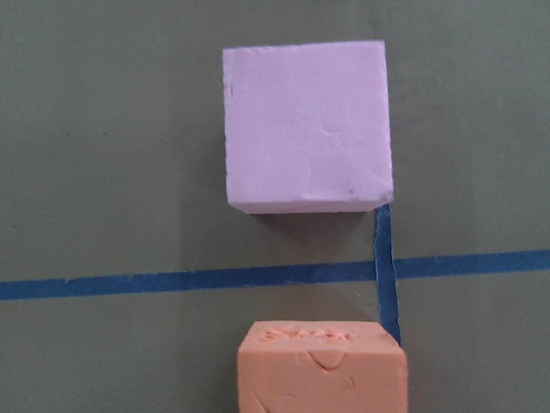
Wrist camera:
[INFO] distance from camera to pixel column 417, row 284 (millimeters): 209
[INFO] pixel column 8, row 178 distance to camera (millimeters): 228
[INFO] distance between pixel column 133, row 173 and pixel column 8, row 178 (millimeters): 73
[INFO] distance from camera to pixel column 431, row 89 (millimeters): 221
